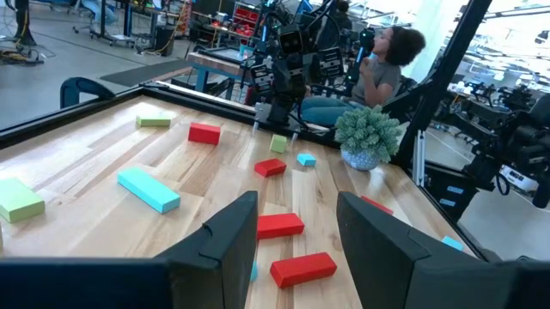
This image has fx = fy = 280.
1. Range to the spot at (42, 96) (m)? Return JSON.
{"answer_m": 2.60}
2. Range to the spot at (418, 85) (m)? Return JSON.
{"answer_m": 0.69}
3. Range to the spot at (78, 57) (m)? Return JSON.
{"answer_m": 4.02}
4. Range to the spot at (156, 46) (m)? Return JSON.
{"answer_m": 5.29}
5. Range to the spot at (394, 196) (m)? Return JSON.
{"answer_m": 0.57}
6. Range to the spot at (331, 221) (m)? Return JSON.
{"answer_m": 0.43}
